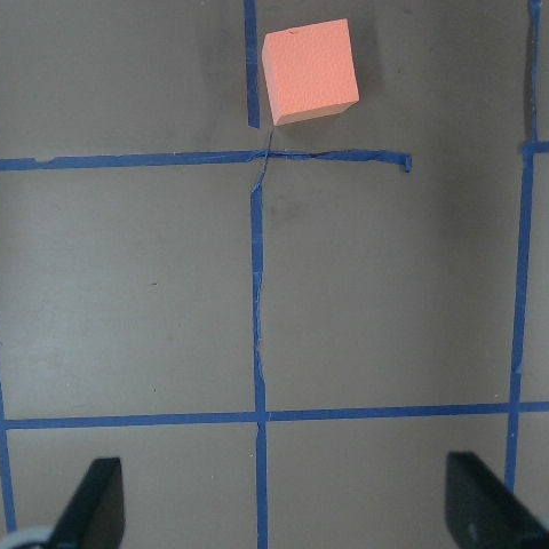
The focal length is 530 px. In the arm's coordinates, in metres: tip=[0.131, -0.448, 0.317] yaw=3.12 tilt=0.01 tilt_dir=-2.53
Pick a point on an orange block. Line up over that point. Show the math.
Orange block: at (305, 60)
Spot straight below the gripper: (254, 306)
Error right in the image ≈ 0.041 m
Error up in the image ≈ 0.191 m
Image right, in the arm's axes = (cos(yaw), sin(yaw)) = (cos(3.12), sin(3.12)) = (-1.000, 0.022)
Image up, in the arm's axes = (-sin(yaw), cos(yaw)) = (-0.022, -1.000)
Move = error right * image right + error up * image up = 0.041 * (-1.000, 0.022) + 0.191 * (-0.022, -1.000) = (-0.045, -0.190) m
Goal = tip + move = (0.131, -0.448) + (-0.045, -0.190) = (0.086, -0.638) m
Distance to move = sqrt((-0.045)^2 + (-0.190)^2) = 0.195 m
Lined up before moving (within 0.02 m)? 0.195 >= 0.02, so no
